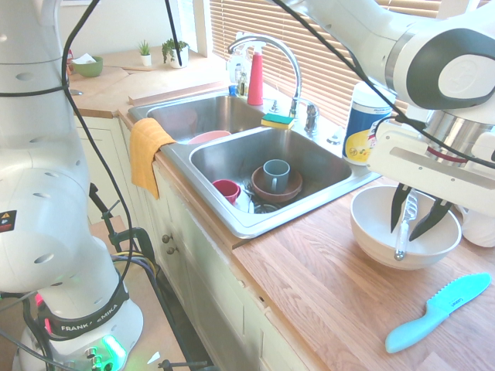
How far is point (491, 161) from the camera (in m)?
0.382
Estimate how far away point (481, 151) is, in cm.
38.0
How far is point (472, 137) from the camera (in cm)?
37.7
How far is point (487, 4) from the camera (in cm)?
33.0
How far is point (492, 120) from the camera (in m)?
0.363
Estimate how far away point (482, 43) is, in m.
0.304
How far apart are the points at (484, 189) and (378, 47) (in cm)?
24.0
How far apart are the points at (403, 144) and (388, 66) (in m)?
0.134
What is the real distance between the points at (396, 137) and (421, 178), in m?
0.072
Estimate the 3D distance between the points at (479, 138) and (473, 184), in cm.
7.3
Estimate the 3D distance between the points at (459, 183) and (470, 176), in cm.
1.6
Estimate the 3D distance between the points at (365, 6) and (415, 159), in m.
0.223
